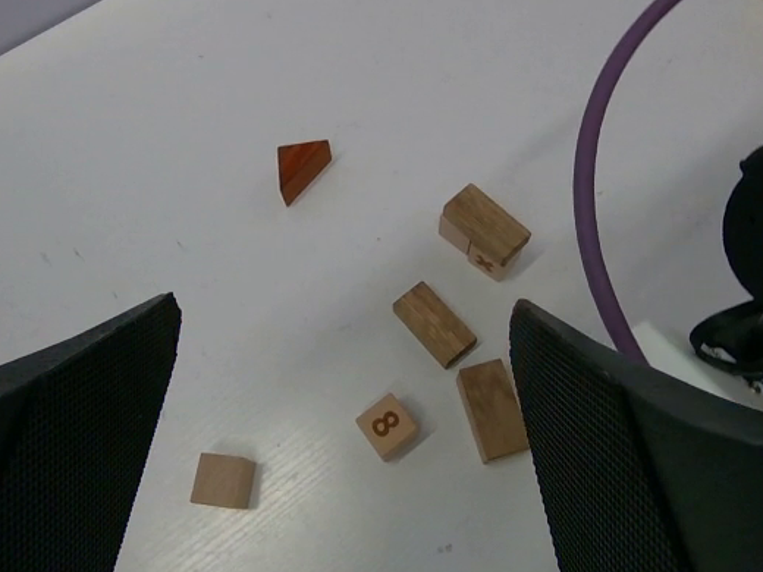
### Is the small plain block at (223, 480) less than 20 millimeters wide from edge to edge? Return a boolean.
False

### Quick check: is the short brick at (435, 323) less than 70 millimeters wide? Return a boolean.
True

### The small plain block at (223, 480) is the destination. Which way should the short brick at (435, 323) be pushed: left or right?
left

### In the wrist camera image, which vertical direction is the small plain block at (223, 480) from the reddish-brown wedge at (304, 167)? Reply with down or up.
down

### To place the short brick at (435, 323) at the reddish-brown wedge at (304, 167), would a person move it down or up in the picture?
up

### In this wrist-camera shot, is the short brick at (435, 323) to the right or the left of the reddish-brown wedge at (304, 167)?
right

